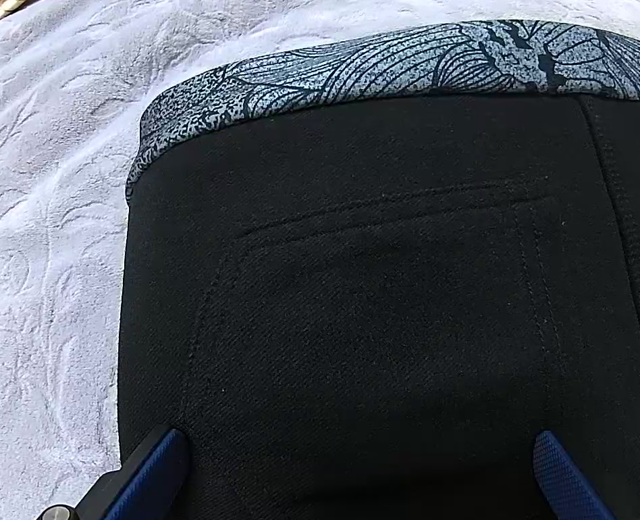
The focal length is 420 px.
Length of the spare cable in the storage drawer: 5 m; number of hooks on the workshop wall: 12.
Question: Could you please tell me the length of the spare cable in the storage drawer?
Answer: The spare cable in the storage drawer is 5 m long.

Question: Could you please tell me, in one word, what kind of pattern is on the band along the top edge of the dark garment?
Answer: Floral

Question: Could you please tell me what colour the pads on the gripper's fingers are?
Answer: Dark blue

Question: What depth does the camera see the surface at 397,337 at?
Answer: 9.4cm

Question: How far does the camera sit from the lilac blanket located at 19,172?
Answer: 17.6cm

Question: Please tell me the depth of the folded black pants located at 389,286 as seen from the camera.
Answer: 9.8cm

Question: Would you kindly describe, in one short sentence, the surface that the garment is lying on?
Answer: The garment is lying on a soft, pale, plush blanket.

